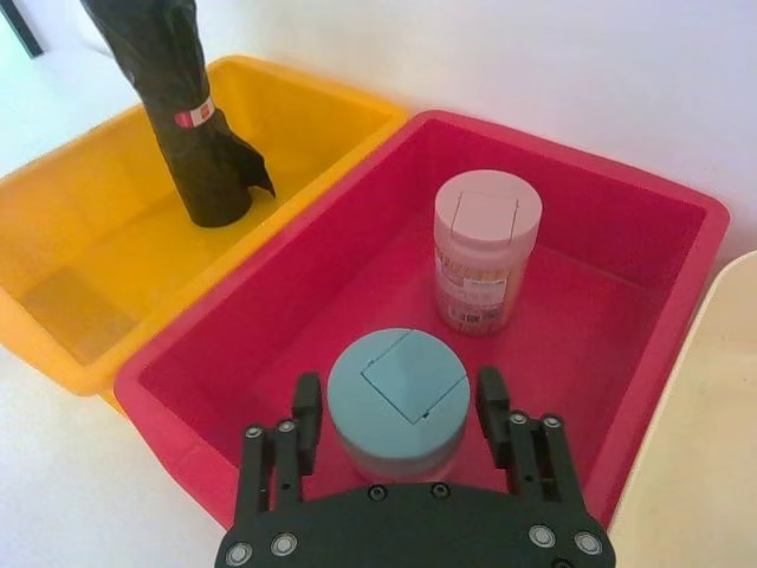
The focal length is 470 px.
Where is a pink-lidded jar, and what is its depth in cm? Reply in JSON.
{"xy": [484, 250], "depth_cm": 20.7}
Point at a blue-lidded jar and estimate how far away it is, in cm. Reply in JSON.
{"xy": [395, 401], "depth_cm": 15.4}
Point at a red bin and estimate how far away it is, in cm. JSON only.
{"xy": [590, 356], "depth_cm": 24.8}
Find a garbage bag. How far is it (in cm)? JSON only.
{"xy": [178, 108], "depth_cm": 26.5}
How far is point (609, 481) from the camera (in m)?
0.148
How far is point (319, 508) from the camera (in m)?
0.107
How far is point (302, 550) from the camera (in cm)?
9.8
